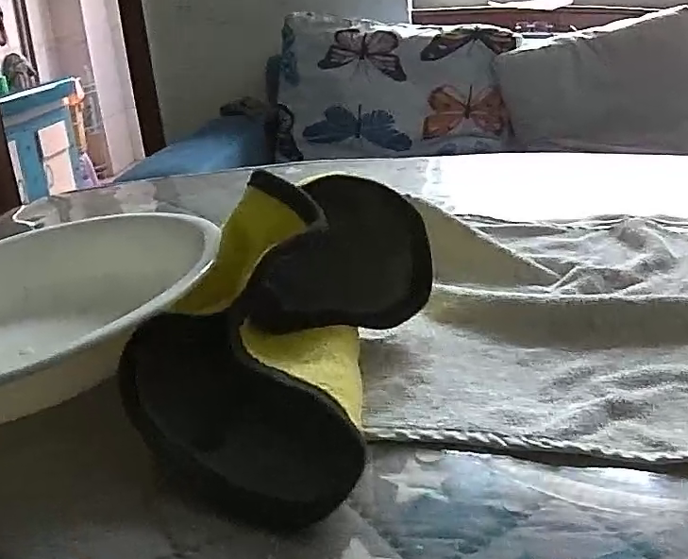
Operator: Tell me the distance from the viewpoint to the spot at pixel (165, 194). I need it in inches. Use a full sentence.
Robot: The z-distance from the camera to the spot at pixel (165, 194) is 24.7 inches.
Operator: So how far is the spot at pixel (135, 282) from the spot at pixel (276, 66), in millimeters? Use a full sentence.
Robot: The straight-line distance between the spot at pixel (135, 282) and the spot at pixel (276, 66) is 1565 millimeters.
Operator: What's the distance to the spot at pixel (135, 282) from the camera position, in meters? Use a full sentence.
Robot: The z-distance from the camera to the spot at pixel (135, 282) is 0.370 meters.
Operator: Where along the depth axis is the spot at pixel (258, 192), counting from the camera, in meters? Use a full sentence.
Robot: Looking through the camera, the spot at pixel (258, 192) is about 0.313 meters away.
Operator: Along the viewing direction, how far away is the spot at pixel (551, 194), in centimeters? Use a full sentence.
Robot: The spot at pixel (551, 194) appears at a camera distance of 49.4 centimeters.
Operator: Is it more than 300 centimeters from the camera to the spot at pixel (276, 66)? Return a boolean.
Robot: False
